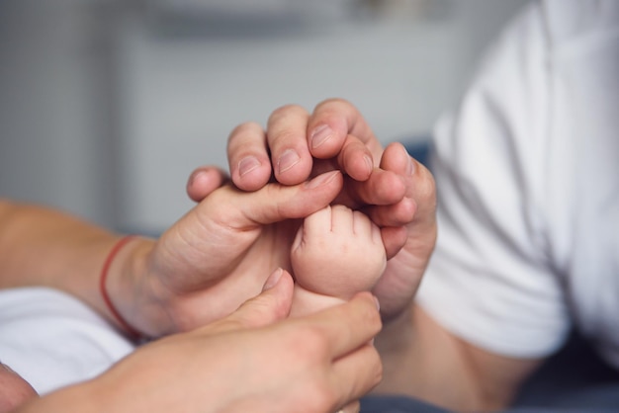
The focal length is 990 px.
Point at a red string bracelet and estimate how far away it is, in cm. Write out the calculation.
Pixel: (105, 290)
Opposite edges: (114, 245), (132, 337)
Span in pixels = sqrt((132 - 114)^2 + (337 - 245)^2) = 94 px
Real span ≈ 5.2 cm
Depth = focal length * real span / span in pixels = 990 * 5.2 / 94 = 54.8 cm
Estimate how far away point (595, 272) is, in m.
0.563
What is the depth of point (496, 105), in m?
0.605
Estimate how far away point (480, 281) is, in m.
0.601
